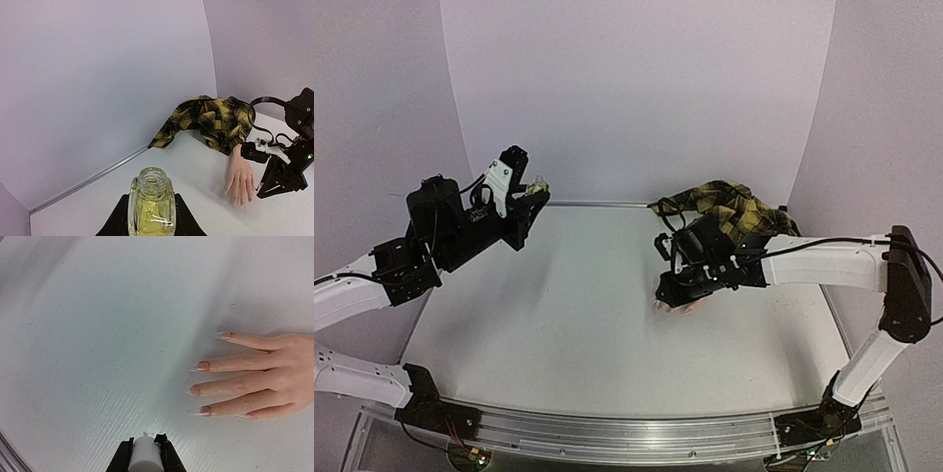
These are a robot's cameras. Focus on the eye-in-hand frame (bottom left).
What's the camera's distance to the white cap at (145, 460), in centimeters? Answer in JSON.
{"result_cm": 7.0}
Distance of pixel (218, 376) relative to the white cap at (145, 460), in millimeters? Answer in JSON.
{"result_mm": 152}
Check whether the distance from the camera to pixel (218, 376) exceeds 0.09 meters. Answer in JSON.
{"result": true}
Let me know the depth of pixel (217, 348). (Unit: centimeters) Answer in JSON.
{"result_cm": 21.1}
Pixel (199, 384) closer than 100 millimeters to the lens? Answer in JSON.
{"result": false}
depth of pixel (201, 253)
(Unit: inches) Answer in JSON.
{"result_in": 9.1}
